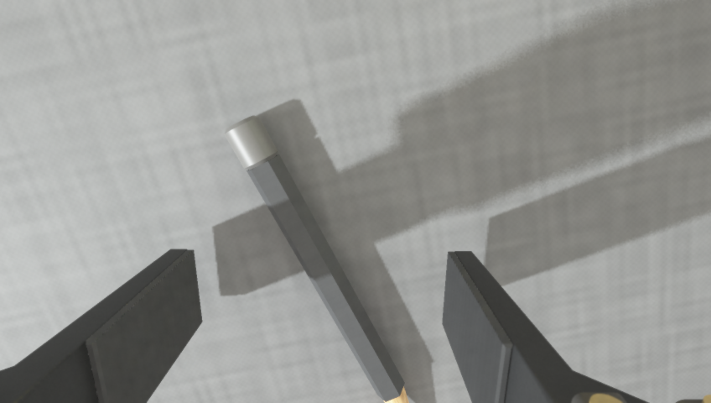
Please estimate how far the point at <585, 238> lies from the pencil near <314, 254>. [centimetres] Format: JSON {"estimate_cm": 8.6}
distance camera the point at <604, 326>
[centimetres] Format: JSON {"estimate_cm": 12.7}
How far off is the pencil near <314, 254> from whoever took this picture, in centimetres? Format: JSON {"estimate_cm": 10.5}
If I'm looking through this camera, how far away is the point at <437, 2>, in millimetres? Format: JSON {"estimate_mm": 97}
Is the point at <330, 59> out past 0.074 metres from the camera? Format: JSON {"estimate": true}
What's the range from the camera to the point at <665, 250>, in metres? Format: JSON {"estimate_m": 0.120}
